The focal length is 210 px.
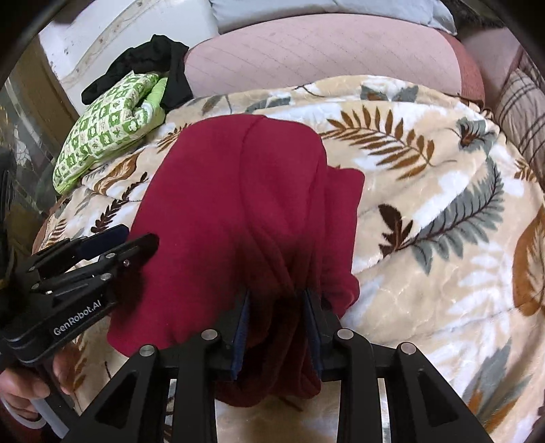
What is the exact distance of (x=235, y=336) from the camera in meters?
0.08

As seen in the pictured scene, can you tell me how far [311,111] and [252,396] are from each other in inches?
12.80

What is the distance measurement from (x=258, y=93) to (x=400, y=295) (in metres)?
0.42

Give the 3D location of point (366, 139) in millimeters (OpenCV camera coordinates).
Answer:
(119, -132, 230)

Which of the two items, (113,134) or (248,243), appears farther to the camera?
(113,134)

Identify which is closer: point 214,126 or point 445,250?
point 445,250

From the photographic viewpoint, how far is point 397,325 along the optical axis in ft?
0.39

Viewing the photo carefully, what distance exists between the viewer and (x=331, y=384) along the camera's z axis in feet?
0.37

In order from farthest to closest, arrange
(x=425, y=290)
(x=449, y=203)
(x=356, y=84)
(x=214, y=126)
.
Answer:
(x=356, y=84) → (x=214, y=126) → (x=449, y=203) → (x=425, y=290)

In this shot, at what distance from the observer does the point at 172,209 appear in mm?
159

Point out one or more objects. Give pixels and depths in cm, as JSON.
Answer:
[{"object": "red garment", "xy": [238, 204], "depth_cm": 14.6}, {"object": "blanket", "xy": [442, 222], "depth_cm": 14.7}]

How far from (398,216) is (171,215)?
18.8 centimetres

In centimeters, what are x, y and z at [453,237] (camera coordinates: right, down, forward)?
(16.0, -0.4, 13.7)

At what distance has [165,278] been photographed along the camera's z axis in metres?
0.14

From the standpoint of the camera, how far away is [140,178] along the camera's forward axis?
12.77 inches

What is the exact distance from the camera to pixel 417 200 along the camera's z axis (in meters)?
0.16

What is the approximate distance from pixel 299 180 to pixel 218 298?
0.10m

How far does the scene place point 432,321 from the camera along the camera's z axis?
0.11 metres
